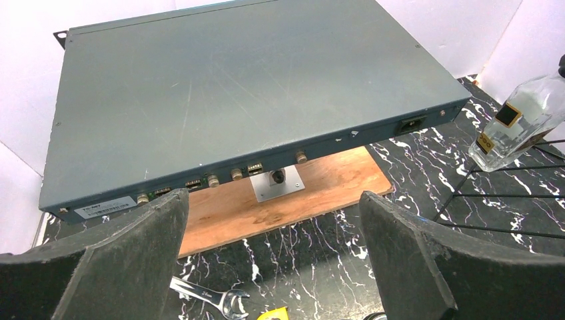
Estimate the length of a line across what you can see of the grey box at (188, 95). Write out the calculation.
Actual size ≈ 43.4 cm
Edges: (52, 131), (411, 37)
Size in the image = √((411 - 52)² + (131 - 37)²) = 371 px
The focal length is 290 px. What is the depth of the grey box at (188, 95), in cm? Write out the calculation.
Distance = focal length × actual size / size in the image = 290 × 43.4 / 371 = 33.9 cm
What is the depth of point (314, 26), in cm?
39.0
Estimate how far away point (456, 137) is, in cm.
67.7
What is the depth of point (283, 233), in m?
0.541
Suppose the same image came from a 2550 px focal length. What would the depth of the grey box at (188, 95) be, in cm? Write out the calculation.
Distance = focal length × actual size / size in the image = 2550 × 43.4 / 371 = 298.3 cm
